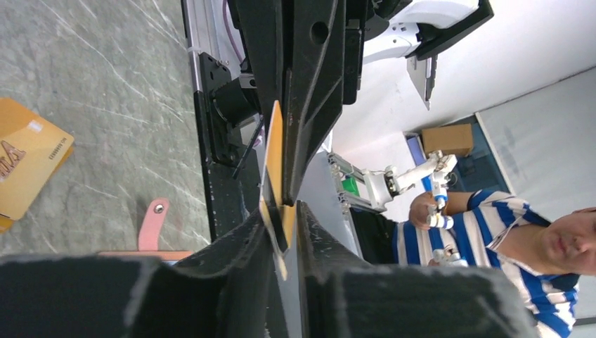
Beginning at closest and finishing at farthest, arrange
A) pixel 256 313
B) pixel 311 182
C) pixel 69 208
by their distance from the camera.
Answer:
pixel 256 313 < pixel 69 208 < pixel 311 182

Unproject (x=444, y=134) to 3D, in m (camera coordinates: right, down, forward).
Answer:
(1.149, -0.286, 2.356)

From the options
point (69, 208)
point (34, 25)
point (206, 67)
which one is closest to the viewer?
point (69, 208)

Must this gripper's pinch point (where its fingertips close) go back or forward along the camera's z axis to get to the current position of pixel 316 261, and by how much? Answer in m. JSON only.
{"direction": "back", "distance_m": 0.073}

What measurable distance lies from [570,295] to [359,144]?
5.553 ft

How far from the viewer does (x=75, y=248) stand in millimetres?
250

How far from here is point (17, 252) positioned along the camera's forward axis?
0.217m

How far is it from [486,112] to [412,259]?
6.411 ft

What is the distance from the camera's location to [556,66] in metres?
1.973

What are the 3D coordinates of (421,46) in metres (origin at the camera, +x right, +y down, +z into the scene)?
(0.186, -0.185, 0.451)

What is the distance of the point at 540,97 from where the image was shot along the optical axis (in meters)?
2.282

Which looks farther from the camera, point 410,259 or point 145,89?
point 410,259

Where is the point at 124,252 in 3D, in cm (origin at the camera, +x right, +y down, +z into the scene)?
(-15.9, 7.5, 27.7)

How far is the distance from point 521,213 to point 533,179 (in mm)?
1577

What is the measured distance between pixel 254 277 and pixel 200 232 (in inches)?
12.42

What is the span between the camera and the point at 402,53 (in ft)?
1.478

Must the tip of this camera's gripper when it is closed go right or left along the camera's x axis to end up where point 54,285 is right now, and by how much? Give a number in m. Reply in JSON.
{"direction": "left", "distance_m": 0.019}

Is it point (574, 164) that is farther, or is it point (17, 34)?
point (574, 164)

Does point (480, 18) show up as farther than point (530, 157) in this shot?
No

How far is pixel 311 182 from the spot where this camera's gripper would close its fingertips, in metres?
0.588

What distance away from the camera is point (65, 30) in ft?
1.017

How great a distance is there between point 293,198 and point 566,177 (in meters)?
2.827

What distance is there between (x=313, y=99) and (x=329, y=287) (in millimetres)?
122

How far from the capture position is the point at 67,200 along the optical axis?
25.7cm

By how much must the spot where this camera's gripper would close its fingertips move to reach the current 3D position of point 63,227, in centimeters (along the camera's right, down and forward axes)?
(-18.6, 2.9, 9.8)

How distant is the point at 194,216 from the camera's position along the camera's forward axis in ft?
1.230

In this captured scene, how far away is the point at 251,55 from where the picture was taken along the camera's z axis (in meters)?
0.140
